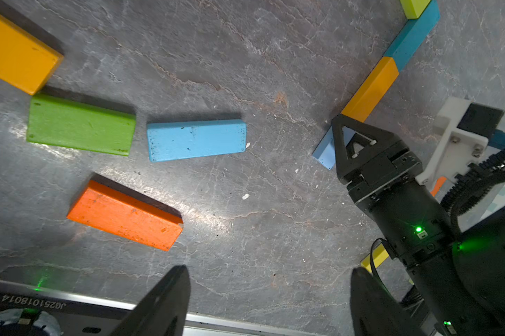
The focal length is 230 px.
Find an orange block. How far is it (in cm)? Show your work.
Position in the image: (108, 210)
Edges: (78, 198), (175, 239)
Apparent size = √((175 - 78)² + (239 - 198)²) = 105 px
True size ≈ 8.8 cm
Depth = focal length · true size / apparent size = 230 · 8.8 / 105 = 19.3 cm
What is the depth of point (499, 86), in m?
0.485
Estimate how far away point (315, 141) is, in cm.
29.6
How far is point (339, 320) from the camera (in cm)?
48.7
